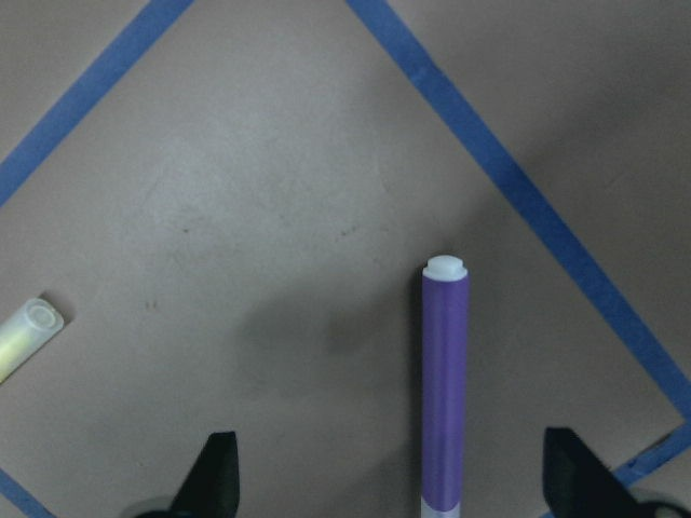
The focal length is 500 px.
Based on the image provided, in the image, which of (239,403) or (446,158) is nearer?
(446,158)

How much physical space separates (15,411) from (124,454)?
0.157 ft

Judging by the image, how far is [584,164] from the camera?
0.567 ft

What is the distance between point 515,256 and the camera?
182 millimetres

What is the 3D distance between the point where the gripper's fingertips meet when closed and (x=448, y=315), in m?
0.048

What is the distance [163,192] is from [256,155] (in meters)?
0.037

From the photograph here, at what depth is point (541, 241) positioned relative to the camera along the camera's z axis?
0.592ft

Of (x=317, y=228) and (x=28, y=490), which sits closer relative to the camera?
(x=317, y=228)

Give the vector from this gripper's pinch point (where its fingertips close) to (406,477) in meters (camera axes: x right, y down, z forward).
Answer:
(0.011, 0.032, 0.046)

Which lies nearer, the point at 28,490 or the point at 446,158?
the point at 446,158

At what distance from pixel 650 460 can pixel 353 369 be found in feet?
0.410

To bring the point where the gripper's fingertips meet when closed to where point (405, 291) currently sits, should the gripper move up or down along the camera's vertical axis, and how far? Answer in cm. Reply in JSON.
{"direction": "up", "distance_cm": 4.6}

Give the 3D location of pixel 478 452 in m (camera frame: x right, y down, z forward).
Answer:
(0.053, 0.077, 0.202)

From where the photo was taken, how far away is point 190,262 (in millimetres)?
188

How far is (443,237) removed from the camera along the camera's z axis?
0.595ft

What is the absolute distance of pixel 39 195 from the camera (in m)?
0.183

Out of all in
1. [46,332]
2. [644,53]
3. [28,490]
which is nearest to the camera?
[644,53]

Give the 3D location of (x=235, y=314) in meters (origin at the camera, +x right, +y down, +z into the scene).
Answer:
(-0.043, 0.021, 0.192)

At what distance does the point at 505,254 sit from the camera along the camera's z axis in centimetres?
18.2

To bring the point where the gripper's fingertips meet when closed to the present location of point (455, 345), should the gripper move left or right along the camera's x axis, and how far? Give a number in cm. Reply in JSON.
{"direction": "right", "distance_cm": 2.7}

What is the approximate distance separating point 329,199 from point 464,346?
0.074 m

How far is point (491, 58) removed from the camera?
166 millimetres

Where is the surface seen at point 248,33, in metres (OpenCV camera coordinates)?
(-0.033, -0.076, 0.167)

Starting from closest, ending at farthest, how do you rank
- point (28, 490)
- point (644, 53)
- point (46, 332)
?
point (644, 53)
point (46, 332)
point (28, 490)

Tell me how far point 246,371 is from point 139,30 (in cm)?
12.8

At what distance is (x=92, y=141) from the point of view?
0.584 feet

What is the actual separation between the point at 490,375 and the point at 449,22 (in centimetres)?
12.8
